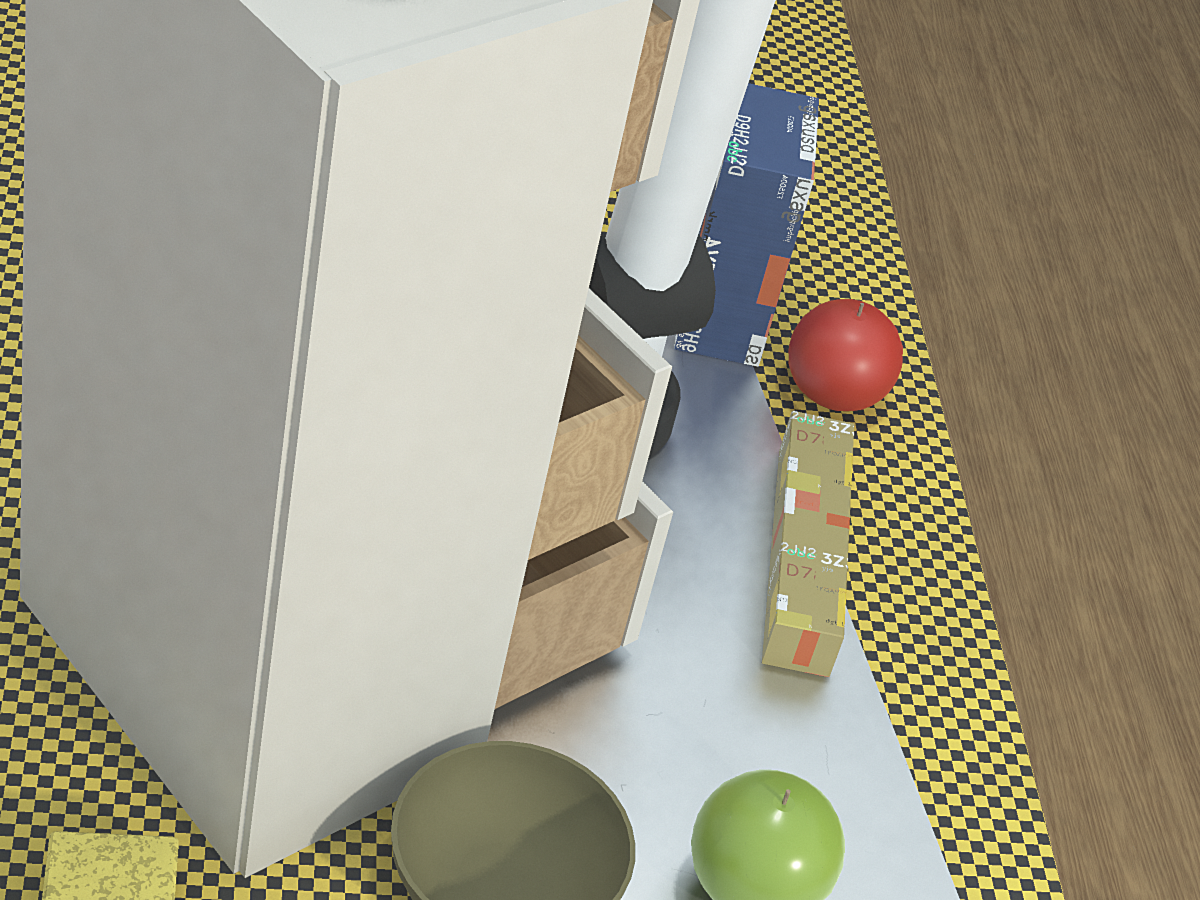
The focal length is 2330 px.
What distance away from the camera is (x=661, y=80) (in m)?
1.067

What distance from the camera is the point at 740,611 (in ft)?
4.800

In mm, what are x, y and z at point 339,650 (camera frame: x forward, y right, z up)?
(1168, -131, -100)

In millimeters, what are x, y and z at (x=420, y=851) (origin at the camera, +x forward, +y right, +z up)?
(1271, -98, -219)

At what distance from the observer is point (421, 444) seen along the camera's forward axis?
109.8 centimetres

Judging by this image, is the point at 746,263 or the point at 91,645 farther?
the point at 746,263

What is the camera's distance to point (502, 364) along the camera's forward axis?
109.9 centimetres

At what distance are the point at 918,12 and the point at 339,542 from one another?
2674 mm

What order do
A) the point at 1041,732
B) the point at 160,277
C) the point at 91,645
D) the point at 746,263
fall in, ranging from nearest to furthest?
the point at 160,277
the point at 91,645
the point at 746,263
the point at 1041,732

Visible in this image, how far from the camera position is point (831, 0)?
6.605 feet

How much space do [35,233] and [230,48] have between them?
0.857ft

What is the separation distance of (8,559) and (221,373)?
386mm

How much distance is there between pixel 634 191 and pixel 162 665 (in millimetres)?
411

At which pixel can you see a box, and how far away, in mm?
(755, 220), 1554 mm

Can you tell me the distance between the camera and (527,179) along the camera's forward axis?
3.346 ft

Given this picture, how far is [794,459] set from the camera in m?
1.517

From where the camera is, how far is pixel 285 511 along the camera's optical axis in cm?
106.7

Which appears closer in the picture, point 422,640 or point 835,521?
point 422,640
